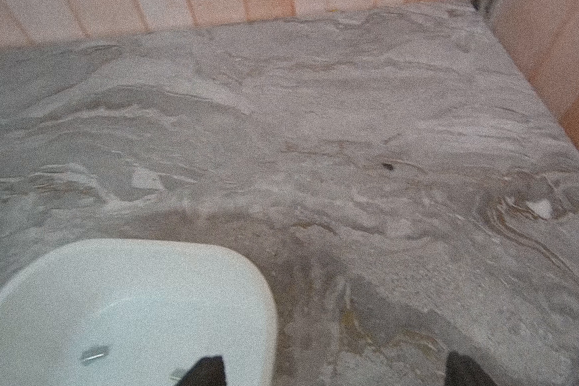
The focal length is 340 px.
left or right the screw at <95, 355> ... Left
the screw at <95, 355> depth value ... 23.5 centimetres
